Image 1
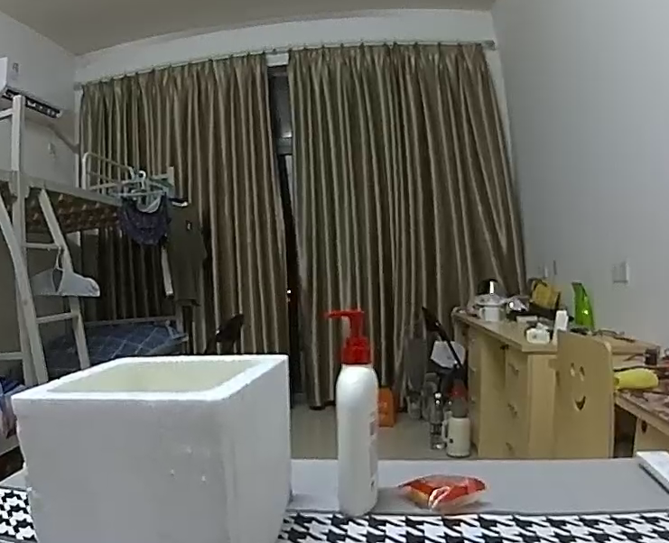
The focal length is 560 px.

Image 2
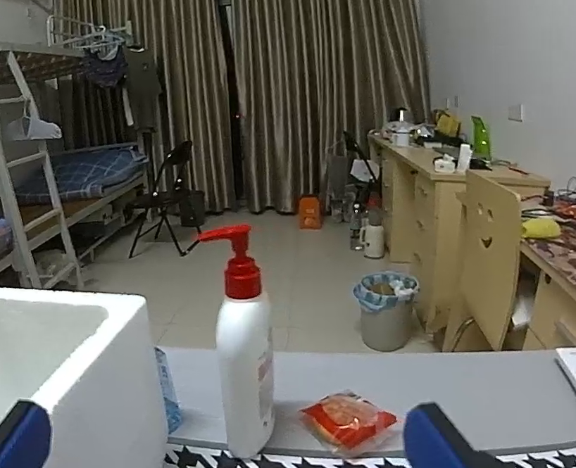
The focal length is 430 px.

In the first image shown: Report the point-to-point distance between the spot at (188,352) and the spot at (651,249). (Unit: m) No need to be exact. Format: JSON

{"result_m": 3.3}

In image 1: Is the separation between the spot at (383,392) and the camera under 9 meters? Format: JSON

{"result": true}

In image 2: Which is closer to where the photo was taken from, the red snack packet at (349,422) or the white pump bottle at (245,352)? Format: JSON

{"result": "white pump bottle"}

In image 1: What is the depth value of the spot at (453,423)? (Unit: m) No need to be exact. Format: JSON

{"result_m": 2.9}

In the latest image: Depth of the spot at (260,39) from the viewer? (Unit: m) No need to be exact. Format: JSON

{"result_m": 3.5}

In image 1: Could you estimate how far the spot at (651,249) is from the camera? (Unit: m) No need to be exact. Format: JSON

{"result_m": 1.9}

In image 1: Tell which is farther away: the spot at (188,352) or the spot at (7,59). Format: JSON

{"result": "spot at (188,352)"}

